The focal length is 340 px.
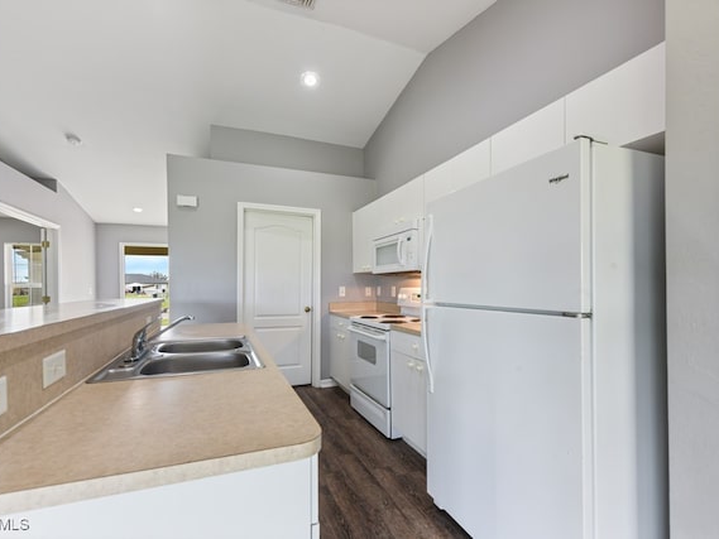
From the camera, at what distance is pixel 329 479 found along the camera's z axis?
2.09 meters

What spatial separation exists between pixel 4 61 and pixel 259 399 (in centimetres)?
399

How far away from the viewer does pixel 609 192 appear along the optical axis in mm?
1161

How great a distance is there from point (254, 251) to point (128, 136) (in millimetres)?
2080

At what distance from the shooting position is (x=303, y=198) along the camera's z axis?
3811mm

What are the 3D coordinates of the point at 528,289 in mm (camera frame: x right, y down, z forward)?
(617, 74, 1288)

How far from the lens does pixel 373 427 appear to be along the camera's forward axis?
2828mm

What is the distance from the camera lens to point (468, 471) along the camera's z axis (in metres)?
1.56

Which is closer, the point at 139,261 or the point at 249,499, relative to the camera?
the point at 249,499

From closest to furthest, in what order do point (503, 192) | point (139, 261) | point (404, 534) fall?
point (503, 192)
point (404, 534)
point (139, 261)

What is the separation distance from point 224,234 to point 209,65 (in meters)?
1.54

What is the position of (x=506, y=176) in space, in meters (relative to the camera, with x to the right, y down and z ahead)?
(0.58, -0.37, 1.40)

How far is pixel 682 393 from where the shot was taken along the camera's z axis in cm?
109

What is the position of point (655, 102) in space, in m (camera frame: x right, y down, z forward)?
(1.16, -0.66, 1.41)

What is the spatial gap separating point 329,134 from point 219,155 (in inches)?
51.5

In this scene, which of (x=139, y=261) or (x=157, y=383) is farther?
(x=139, y=261)

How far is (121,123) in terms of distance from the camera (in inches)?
143

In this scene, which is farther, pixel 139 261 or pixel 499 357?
pixel 139 261

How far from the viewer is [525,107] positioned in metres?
2.29

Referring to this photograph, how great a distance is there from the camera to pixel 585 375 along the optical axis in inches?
44.4

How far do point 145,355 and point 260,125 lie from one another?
311cm

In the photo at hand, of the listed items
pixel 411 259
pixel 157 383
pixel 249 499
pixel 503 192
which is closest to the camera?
pixel 249 499

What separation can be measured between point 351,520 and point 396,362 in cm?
102
